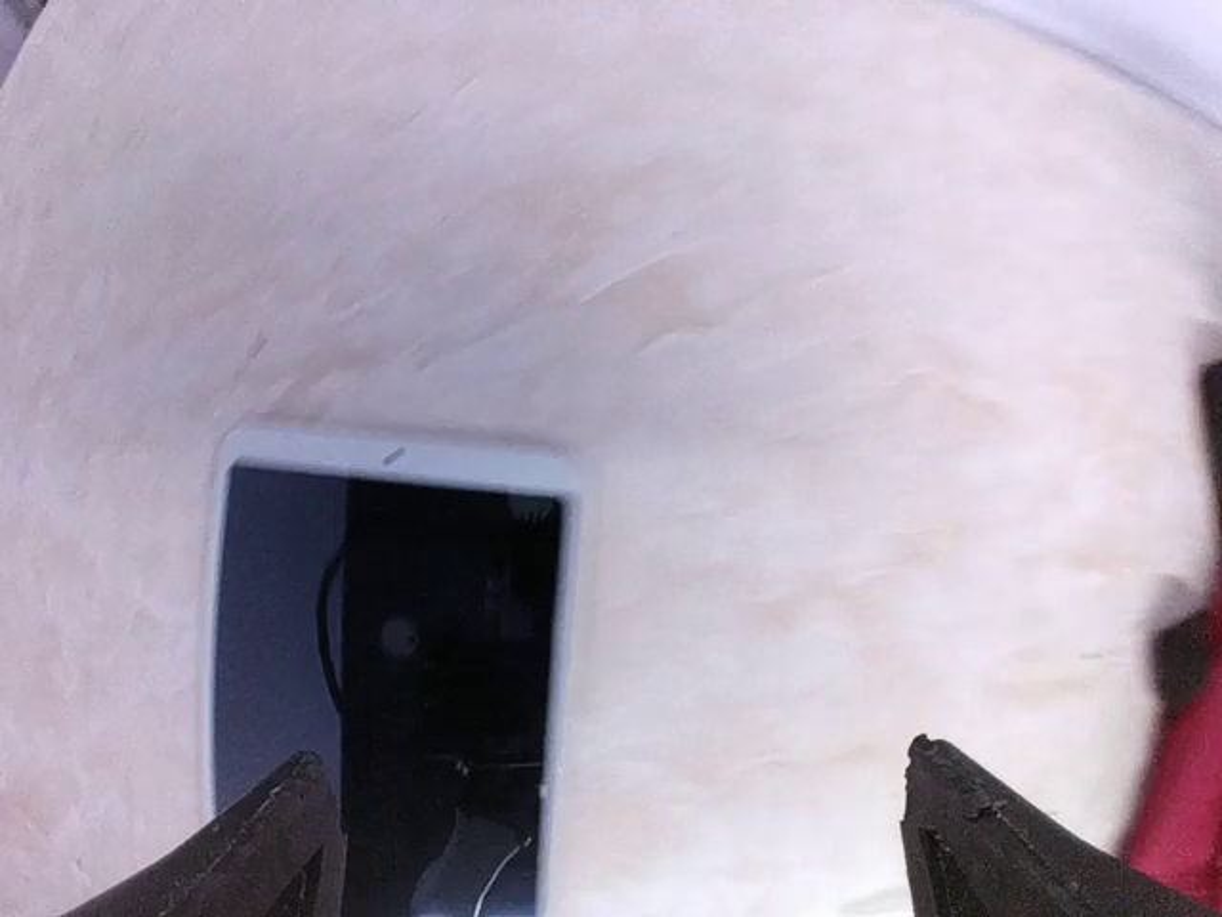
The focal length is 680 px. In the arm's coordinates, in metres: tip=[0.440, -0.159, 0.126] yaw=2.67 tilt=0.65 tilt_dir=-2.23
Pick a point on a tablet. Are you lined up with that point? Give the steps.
Tablet: pixel (392, 591)
Where the gripper would land if lowered straight down: (571, 690)
Offset right in the picture: about -0.055 m
Offset up in the picture: about 0.031 m
Picture right, in the arm's axes = (cos(yaw), sin(yaw)) = (cos(2.67), sin(2.67)) = (-0.891, 0.454)
Picture up, in the arm's axes = (-sin(yaw), cos(yaw)) = (-0.454, -0.891)
Move = offset right * picture right + offset up * picture up = -0.055 * (-0.891, 0.454) + 0.031 * (-0.454, -0.891) = (0.035, -0.053) m
Target = tip + move = (0.440, -0.159) + (0.035, -0.053) = (0.475, -0.212) m
Distance to move = sqrt(0.035^2 + (-0.053)^2) = 0.064 m
Lined up (within 0.02 m)? 0.064 >= 0.02, so no
